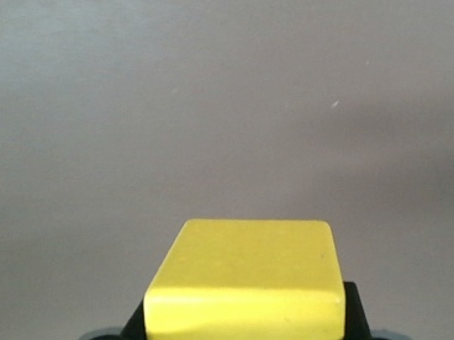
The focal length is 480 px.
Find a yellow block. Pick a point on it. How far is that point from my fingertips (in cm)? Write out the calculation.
Where the fingertips would meet: pixel (257, 308), depth ≈ 16.4 cm
Yellow block: pixel (243, 302), depth ≈ 11.8 cm
Forward = object depth − fingertip depth = 11.8 − 16.4 = -4.6 cm
Right of the fingertips ≈ 0.0 cm
Down from the fingertips ≈ -1.8 cm
Distance = √(forward² + right² + down²) = √((-4.6)² + 0.0² + (-1.8)²) = 4.9 cm
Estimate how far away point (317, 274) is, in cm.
12.9
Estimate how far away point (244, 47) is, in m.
0.384
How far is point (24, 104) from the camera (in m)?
0.388
